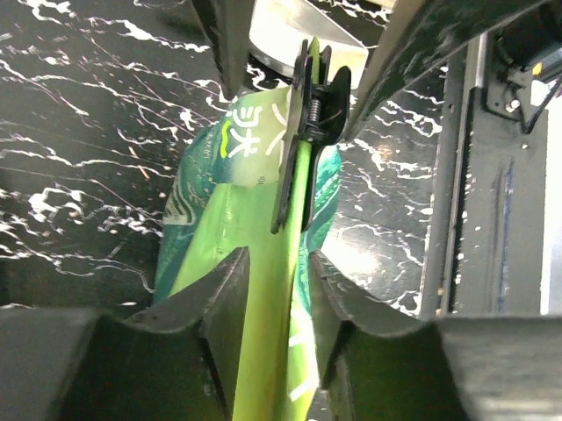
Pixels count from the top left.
Question: In three-dimensional space, how far apart are point column 370, row 309 and point column 415, row 30?
Answer: My estimate is 8.1 cm.

Question: Find the depth of point column 287, row 364.
Answer: Around 13.9 cm.

Question: Not the pixel distance, the real one: how far is point column 348, row 78 from point column 508, row 105?
Answer: It's about 40.6 cm.

